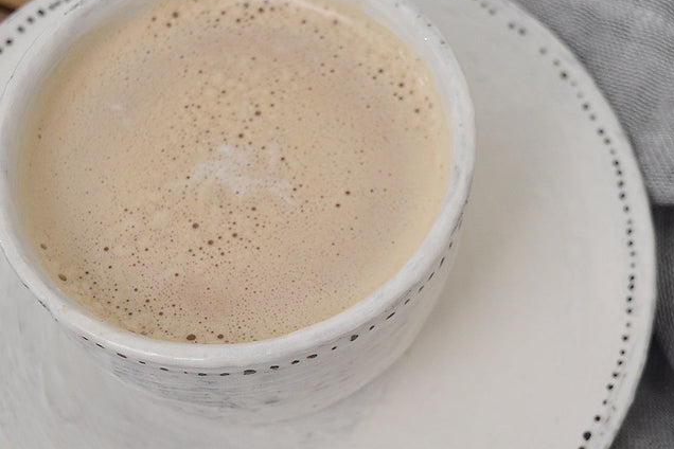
1. Work out how far the coffee in cup at x=233, y=163 is from the camera's viewpoint. Answer in inches. Number only.
9.7
2. At what distance from the camera does point x=55, y=205 appear? Answer in inches. Number only.
9.6
3. What's the spatial distance between the coffee in cup at x=233, y=163 and point x=29, y=384? Answer in inches. Number only.
2.2
4. I'd like the distance from the camera to point x=189, y=93. Answer in inches. Number only.
10.0
5. What depth would a depth sensor at the camera report for point x=344, y=223? Answer in inches. Number only.
9.6
6. camera to point x=29, y=384 distance pls
Answer in inches. Number only.
10.1
